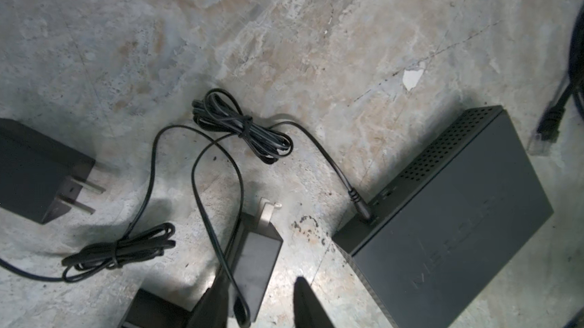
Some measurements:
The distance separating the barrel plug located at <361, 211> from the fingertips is 10.4 cm.
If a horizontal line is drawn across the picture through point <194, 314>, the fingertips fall above it.
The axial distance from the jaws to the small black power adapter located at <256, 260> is 3.3 cm.
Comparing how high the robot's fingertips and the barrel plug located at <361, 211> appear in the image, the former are lower.
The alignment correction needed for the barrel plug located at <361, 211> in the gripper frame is 7.5 cm to the right and 2.1 cm down.
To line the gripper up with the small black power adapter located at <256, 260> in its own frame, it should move 0.1 cm to the left and 2.4 cm down.
